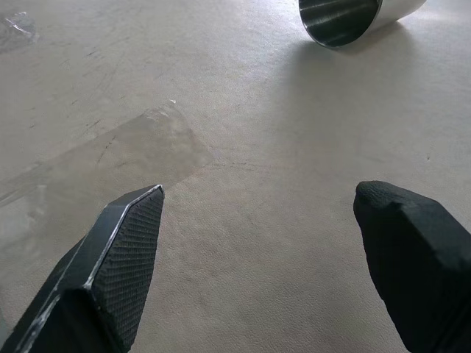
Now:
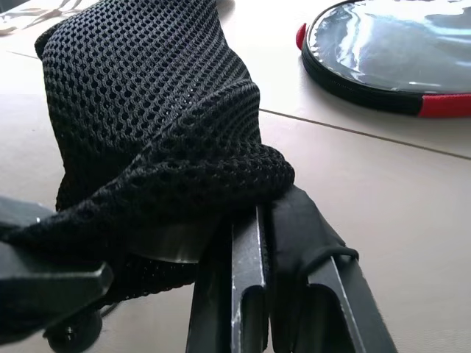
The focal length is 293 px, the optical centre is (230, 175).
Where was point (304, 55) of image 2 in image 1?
out of view
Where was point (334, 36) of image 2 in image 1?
out of view
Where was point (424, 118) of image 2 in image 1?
out of view
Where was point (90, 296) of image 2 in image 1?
on the gripper
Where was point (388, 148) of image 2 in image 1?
out of view
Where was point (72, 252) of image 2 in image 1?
on the gripper
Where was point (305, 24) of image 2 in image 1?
out of view
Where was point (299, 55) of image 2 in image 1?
out of view
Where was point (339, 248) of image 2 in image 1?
on the gripper
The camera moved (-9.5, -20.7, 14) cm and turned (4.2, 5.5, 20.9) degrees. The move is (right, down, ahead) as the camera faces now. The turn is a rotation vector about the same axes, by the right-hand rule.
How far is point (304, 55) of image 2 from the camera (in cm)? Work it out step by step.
Same point in image 1: out of view, so can't triangulate
Estimated depth ≈ 27.0 cm
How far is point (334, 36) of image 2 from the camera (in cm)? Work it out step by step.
Same point in image 1: out of view, so can't triangulate
Estimated depth ≈ 27.1 cm
